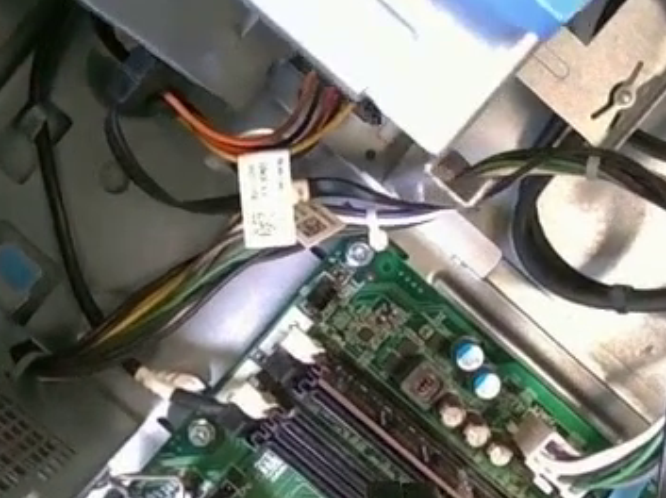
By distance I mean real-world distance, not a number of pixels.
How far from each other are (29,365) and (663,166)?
19.8cm

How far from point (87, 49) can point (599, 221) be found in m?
0.165

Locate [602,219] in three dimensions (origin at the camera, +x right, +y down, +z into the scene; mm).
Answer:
(84, -9, 231)

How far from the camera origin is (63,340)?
0.232 meters

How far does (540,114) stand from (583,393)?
3.46 inches

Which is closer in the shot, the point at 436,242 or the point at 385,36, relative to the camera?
the point at 385,36

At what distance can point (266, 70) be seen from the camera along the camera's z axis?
0.692ft

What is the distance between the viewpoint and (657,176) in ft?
0.557

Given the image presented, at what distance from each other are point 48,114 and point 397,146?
0.105 metres

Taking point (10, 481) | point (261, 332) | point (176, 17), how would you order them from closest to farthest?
point (176, 17), point (10, 481), point (261, 332)

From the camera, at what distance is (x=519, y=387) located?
0.220 metres

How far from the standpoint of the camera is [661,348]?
234 millimetres

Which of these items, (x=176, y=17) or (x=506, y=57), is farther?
(x=176, y=17)

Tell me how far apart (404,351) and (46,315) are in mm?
111

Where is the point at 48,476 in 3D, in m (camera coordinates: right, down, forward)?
(-0.068, 0.054, 0.177)

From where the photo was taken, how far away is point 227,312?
0.755 feet

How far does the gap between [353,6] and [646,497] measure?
18.7 cm

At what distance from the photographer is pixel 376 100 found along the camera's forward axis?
72 mm

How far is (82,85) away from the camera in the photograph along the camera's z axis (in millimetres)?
227

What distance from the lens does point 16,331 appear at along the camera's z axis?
0.744 feet

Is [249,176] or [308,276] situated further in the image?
[308,276]

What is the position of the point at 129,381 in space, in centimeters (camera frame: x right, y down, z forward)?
(-6.4, 4.2, 23.3)

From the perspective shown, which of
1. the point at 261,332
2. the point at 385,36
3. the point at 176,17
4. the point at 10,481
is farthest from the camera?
the point at 261,332
